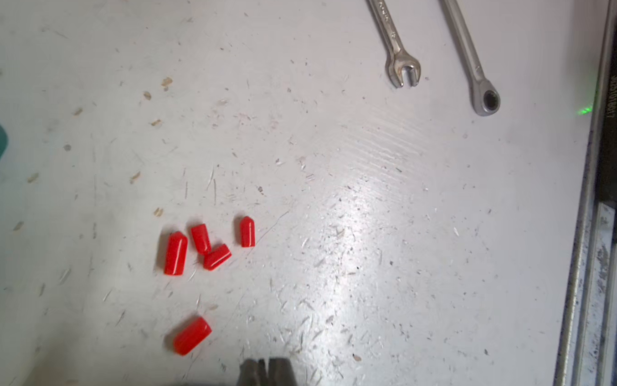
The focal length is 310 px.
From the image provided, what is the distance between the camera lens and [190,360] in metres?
0.174

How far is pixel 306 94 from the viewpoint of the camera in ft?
0.723

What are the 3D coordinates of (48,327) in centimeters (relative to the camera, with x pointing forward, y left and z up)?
(14.6, 14.1, -6.8)

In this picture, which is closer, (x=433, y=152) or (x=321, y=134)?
(x=321, y=134)

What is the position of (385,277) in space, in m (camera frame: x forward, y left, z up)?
(0.233, -0.055, -0.058)

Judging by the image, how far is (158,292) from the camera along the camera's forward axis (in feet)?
0.557

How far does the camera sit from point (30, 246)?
0.478 feet

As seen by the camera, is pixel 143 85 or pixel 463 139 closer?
pixel 143 85

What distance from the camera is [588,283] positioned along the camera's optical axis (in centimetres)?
31.5

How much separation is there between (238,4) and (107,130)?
0.384 feet

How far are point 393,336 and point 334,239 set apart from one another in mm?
81

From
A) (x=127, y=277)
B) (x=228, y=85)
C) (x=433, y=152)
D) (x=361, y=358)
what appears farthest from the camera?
(x=433, y=152)

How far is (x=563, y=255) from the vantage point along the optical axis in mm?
308

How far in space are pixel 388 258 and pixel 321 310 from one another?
63 mm

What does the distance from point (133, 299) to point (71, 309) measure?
0.032 metres

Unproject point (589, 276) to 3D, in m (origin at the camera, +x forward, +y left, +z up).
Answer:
(0.316, -0.253, -0.072)

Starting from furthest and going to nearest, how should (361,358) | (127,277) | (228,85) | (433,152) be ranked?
(433,152), (361,358), (228,85), (127,277)

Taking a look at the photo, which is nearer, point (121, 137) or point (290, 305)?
point (121, 137)

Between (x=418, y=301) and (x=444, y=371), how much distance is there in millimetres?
55

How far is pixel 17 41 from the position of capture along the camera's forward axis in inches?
5.96

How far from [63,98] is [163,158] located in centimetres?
6.3

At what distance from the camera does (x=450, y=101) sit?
27.3 centimetres

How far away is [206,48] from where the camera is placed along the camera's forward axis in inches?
7.65
